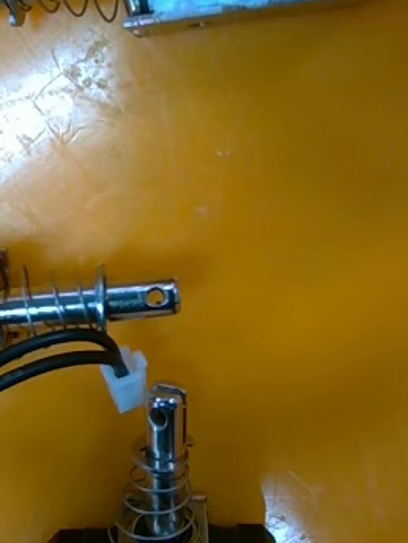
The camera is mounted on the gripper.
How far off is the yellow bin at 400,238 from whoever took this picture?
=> 8.8 centimeters
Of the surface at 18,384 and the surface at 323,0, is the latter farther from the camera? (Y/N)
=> N
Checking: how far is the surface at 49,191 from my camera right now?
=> 8.2 centimeters
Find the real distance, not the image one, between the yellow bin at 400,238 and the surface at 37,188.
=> 5.1 centimeters
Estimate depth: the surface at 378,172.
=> 8.5 centimeters
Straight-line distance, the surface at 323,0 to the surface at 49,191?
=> 4.2 centimeters
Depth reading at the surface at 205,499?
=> 9.8 centimeters
